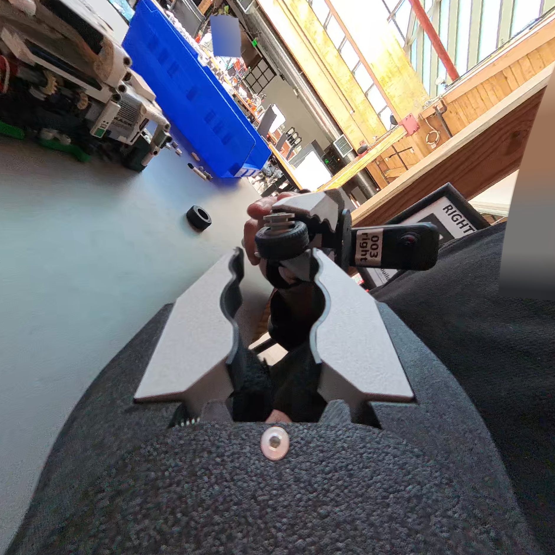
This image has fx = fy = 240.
[INFO] the point at 33,93 camera range (centimetres): 15.2
[INFO] true distance the point at 353,12 to the point at 366,65 (centimetres): 79.6
[INFO] the point at 321,323 vs the point at 366,65 farther: point at 366,65
